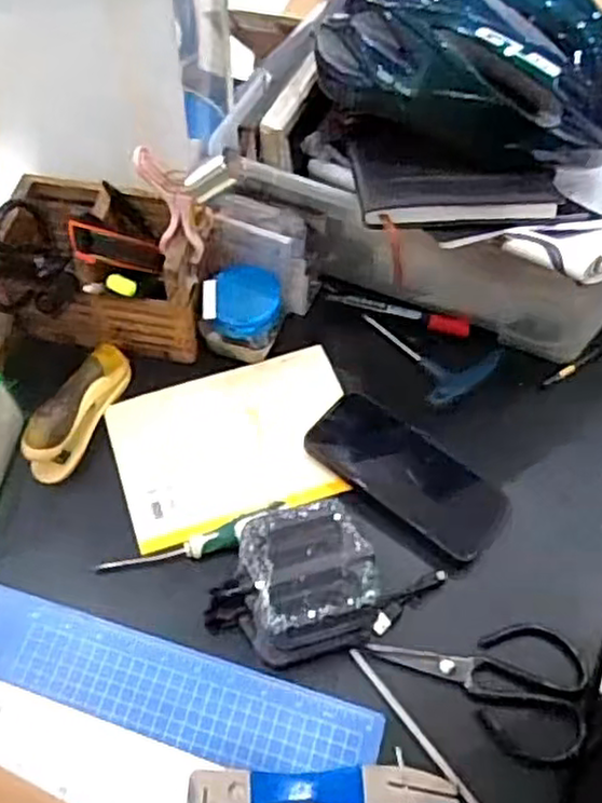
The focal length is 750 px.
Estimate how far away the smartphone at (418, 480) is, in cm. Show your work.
Edge pixels: (322, 416), (492, 543)
True span across the view ≈ 17.4 cm
Span in pixels = sqrt((492 - 322)^2 + (543 - 416)^2) = 212 px
Depth = focal length * true span / span in pixels = 750 * 17.4 / 212 = 61.6 cm
